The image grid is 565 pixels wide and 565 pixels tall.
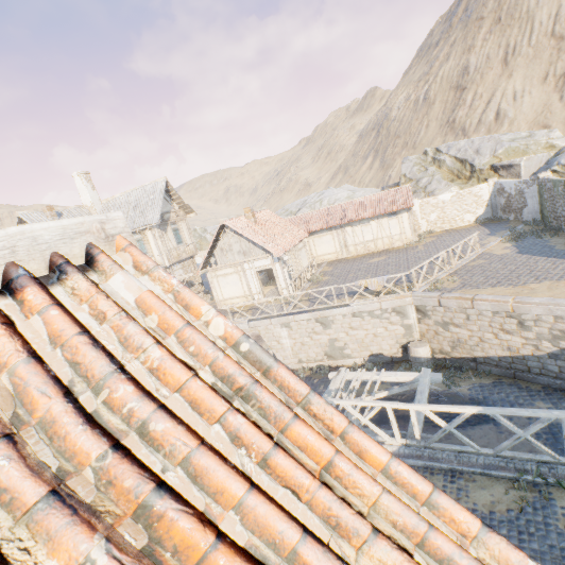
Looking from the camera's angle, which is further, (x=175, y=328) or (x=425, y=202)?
(x=425, y=202)

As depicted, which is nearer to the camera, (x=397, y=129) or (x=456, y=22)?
(x=397, y=129)

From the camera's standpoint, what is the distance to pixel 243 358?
1650 mm

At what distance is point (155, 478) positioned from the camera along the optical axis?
107cm

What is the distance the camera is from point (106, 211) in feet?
85.2

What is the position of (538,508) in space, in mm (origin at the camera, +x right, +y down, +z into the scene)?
(4230, 3725, 5667)

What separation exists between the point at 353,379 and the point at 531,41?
210ft

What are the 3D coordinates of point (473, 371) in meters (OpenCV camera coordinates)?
(8.37, 3.90, 15.07)

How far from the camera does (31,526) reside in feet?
2.85

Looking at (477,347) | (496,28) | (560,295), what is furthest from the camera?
(496,28)

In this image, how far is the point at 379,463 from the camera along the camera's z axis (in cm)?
147

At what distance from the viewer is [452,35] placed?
70.2 m

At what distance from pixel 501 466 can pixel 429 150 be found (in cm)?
3676

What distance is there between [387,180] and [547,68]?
24795 mm

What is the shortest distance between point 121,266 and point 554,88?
196 feet

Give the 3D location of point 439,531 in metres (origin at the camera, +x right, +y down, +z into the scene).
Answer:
(0.60, 0.95, 1.31)

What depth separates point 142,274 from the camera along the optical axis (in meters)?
1.81

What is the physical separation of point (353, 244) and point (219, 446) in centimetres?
2897

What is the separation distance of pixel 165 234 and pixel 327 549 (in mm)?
25139

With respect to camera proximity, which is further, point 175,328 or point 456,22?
point 456,22

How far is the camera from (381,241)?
28523 millimetres

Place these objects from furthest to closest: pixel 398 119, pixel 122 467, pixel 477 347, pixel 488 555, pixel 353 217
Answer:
pixel 398 119, pixel 353 217, pixel 477 347, pixel 488 555, pixel 122 467

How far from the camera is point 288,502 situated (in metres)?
1.21
